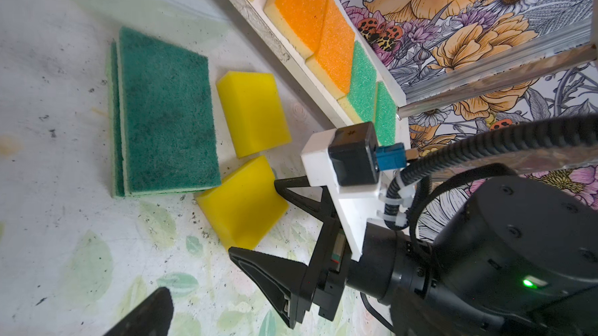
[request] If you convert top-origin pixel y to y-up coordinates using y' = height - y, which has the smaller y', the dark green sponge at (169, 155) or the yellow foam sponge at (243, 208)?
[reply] The yellow foam sponge.
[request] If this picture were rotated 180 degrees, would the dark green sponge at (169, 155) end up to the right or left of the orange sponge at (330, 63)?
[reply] Right.
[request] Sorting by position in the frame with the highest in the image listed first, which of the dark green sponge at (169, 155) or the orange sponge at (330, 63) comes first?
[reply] The orange sponge.
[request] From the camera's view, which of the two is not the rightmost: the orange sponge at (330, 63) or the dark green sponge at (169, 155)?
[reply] The dark green sponge.
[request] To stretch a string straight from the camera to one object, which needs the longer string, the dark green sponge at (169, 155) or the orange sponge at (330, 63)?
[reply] The orange sponge.
